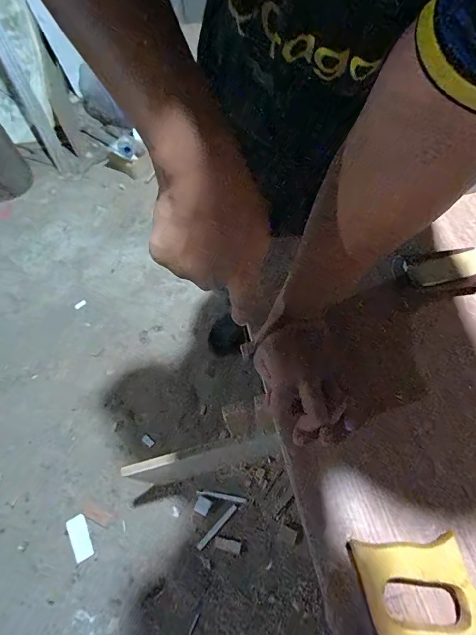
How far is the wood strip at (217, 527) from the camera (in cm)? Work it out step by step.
Endpoints: (236, 505), (197, 550)
Real span ≈ 16.4 cm
Span in the image = √((236 - 197)² + (550 - 505)²) = 60 px
Focal length ≈ 360 px
Distance = focal length × real span / span in the image = 360 × 16.4 / 60 = 98.4 cm
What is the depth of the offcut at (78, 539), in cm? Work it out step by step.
Endpoints: (74, 517), (86, 559)
Real span ≈ 12.5 cm
Span in the image = √((86 - 74)² + (559 - 517)²) = 44 px
Distance = focal length × real span / span in the image = 360 × 12.5 / 44 = 102.3 cm
